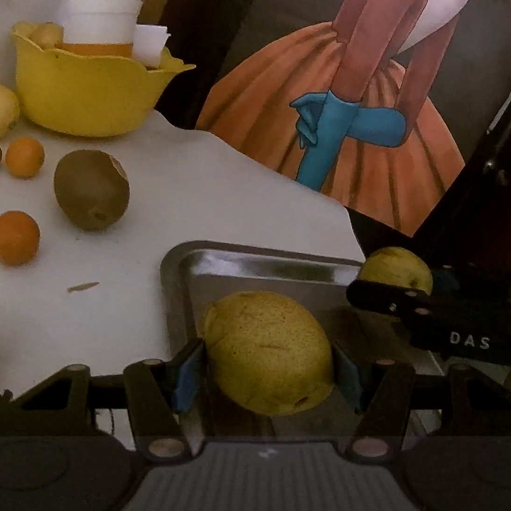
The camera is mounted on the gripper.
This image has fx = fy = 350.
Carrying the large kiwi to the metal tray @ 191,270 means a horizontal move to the right in the frame.
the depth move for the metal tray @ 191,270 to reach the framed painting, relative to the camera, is farther
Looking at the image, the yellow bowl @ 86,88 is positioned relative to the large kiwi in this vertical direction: up.
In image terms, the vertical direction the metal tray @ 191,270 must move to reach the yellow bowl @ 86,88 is up.
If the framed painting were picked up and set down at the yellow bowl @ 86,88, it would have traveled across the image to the left.
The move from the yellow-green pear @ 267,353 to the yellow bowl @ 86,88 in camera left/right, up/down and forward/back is 16.2 centimetres to the left, 18.9 centimetres up and 12.6 centimetres forward.
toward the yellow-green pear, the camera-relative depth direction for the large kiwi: closer
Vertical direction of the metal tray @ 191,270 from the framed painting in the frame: down
